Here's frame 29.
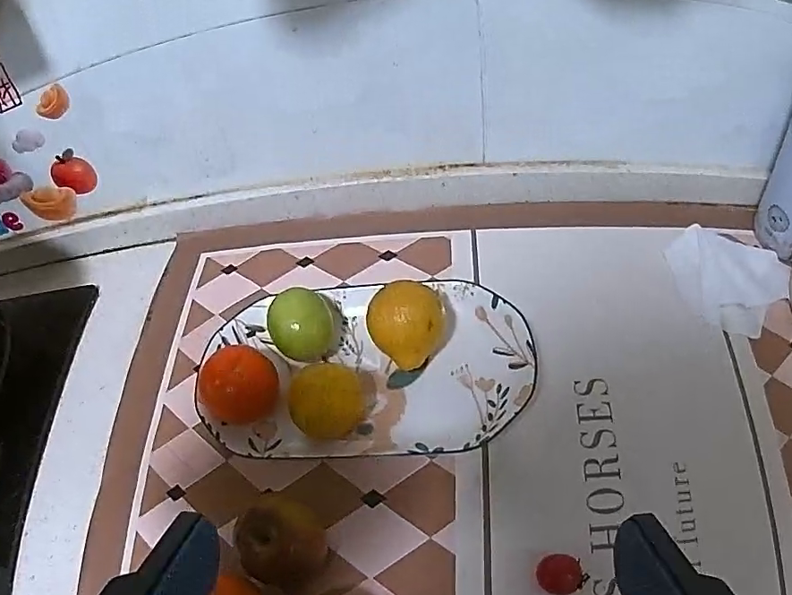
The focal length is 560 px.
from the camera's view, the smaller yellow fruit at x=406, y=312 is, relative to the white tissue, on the left.
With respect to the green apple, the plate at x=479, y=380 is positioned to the right in the frame.
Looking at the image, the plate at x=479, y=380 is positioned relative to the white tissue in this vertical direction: down.
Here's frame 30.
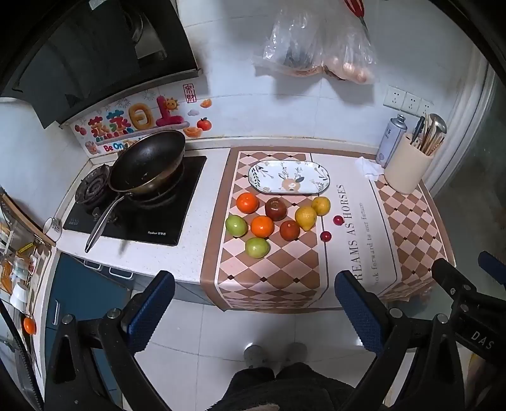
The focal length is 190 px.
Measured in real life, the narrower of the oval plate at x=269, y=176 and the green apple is the green apple.
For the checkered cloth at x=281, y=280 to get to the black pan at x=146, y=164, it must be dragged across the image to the left.
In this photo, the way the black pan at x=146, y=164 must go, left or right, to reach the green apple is right.
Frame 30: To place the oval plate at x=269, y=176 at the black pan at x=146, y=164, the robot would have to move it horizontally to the left in the image.
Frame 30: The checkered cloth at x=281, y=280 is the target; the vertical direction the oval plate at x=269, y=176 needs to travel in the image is down.
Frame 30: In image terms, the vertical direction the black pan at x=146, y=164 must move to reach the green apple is down.
